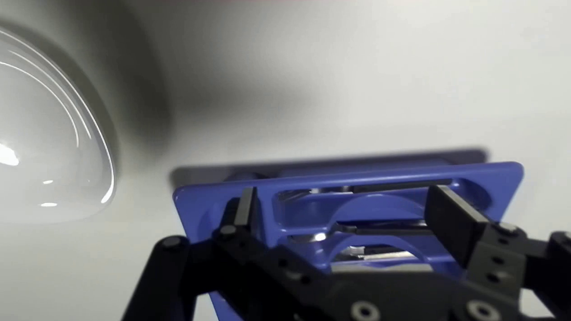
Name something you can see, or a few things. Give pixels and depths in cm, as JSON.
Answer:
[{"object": "tray", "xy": [357, 179], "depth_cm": 27.0}, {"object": "white bowl", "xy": [46, 148], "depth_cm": 30.9}]

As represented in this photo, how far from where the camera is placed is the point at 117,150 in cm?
32.0

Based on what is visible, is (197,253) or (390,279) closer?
(390,279)

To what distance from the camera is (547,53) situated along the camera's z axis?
275mm

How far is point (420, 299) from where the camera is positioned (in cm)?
7.6

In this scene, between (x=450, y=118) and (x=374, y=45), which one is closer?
(x=374, y=45)

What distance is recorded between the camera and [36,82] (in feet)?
0.89

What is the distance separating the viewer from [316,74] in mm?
279

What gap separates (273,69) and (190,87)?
78mm

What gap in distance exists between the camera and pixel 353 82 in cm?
28.5

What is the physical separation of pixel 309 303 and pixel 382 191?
249mm

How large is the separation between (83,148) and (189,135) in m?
0.11

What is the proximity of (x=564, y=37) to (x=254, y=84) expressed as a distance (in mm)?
269

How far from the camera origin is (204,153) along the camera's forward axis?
12.81 inches

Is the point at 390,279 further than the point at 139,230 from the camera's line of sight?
No

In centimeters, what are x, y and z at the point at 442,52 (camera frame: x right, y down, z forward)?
(13.6, -9.4, 27.2)

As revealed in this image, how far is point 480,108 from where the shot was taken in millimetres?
306

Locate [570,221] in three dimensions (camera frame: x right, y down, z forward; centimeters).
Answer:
(36.9, 7.9, 40.7)
